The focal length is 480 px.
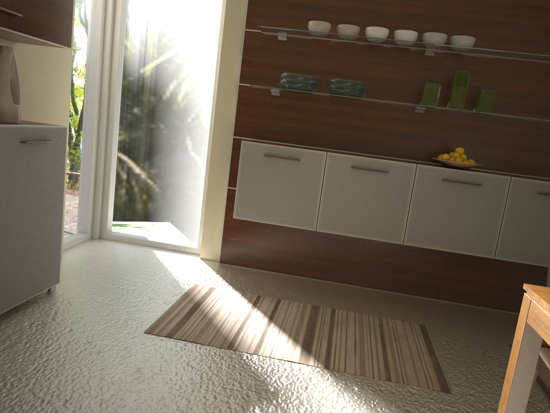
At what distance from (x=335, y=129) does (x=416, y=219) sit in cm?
91

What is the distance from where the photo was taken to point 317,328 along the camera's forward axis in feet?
9.46

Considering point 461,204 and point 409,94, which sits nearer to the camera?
point 461,204

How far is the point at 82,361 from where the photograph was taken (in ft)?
7.25

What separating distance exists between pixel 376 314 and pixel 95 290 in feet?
6.10

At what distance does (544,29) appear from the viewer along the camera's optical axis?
331 cm

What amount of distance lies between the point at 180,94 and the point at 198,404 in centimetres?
264

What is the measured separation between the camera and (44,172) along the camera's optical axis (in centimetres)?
264

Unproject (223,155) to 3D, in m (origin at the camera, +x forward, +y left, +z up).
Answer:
(3.83, 0.42, 0.41)

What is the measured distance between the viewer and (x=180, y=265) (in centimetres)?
374

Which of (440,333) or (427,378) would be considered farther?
(440,333)

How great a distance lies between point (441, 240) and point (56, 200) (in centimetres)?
250

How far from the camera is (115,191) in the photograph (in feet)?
13.6

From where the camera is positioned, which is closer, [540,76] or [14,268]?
[14,268]

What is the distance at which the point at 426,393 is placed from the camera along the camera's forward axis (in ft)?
7.59

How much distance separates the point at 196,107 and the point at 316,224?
4.68 feet

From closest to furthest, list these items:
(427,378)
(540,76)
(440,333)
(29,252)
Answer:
(427,378) < (29,252) < (440,333) < (540,76)

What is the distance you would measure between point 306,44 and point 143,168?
5.58 ft

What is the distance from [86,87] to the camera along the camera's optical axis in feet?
12.4

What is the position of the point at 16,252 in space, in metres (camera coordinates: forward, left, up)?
(2.51, 1.36, -0.24)

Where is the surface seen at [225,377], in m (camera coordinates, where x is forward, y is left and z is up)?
(2.23, 0.23, -0.80)

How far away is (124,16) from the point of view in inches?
153

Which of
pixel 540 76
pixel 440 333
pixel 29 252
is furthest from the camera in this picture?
pixel 540 76
